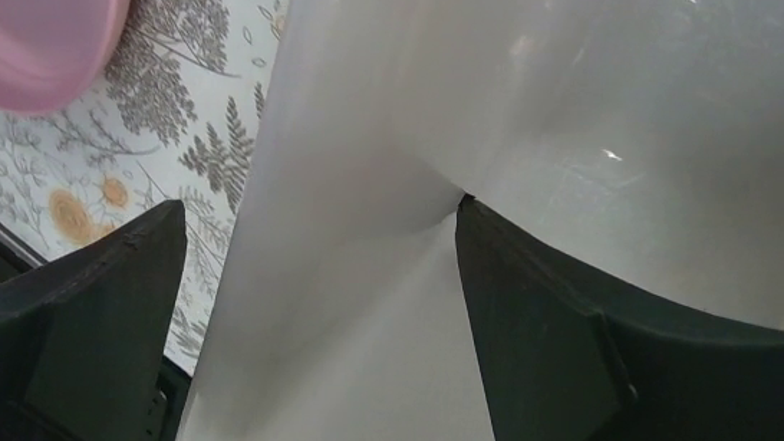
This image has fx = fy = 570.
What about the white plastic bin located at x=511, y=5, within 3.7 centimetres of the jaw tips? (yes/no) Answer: No.
